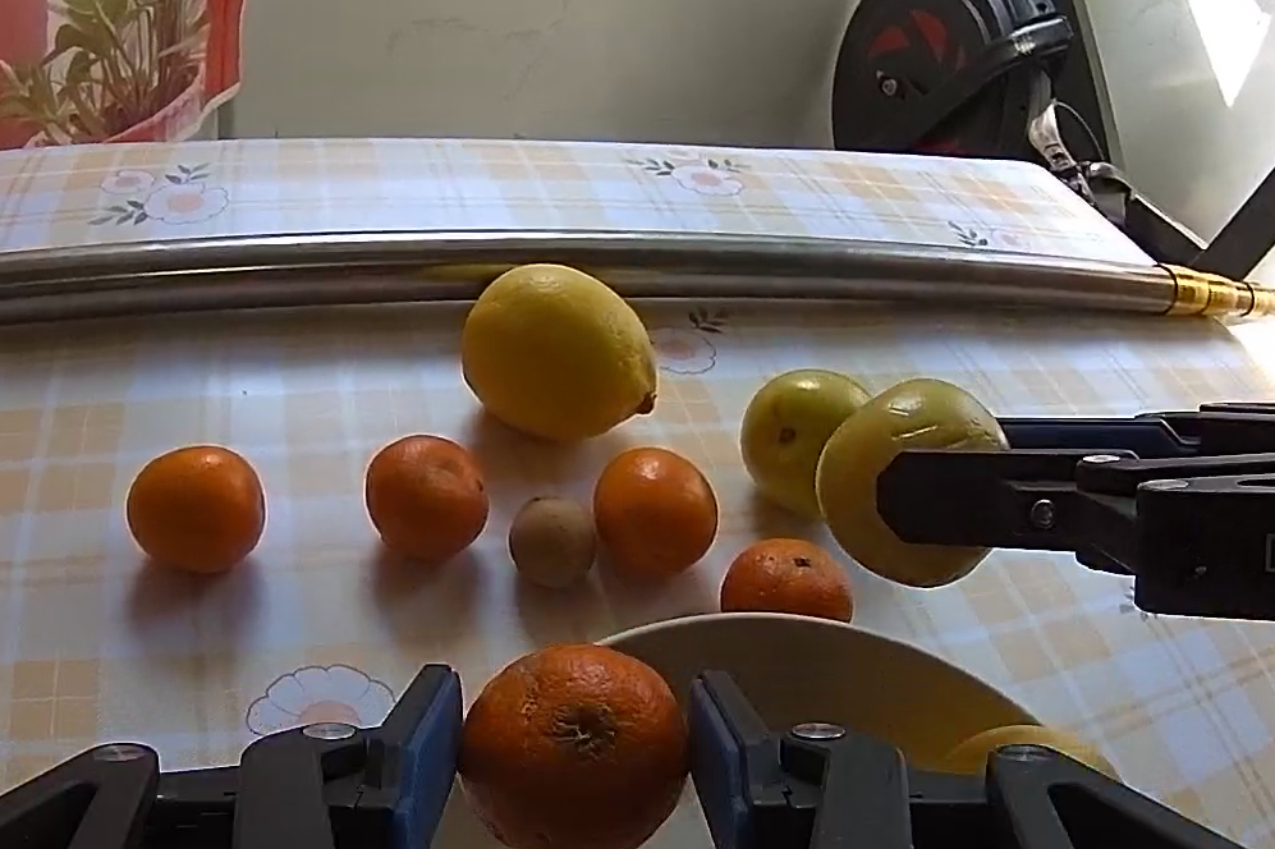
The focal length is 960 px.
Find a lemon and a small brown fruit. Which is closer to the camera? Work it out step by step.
Lemon: pixel (559, 352), depth: about 29.2 cm
Small brown fruit: pixel (550, 541), depth: about 26.3 cm
Compare the depths: 26.3 < 29.2
Closer: small brown fruit
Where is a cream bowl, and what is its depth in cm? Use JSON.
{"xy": [843, 685], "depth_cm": 24.3}
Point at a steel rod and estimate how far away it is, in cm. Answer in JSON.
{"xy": [330, 265], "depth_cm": 33.7}
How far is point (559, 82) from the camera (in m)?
1.447
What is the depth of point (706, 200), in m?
0.473
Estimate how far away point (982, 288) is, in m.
0.430
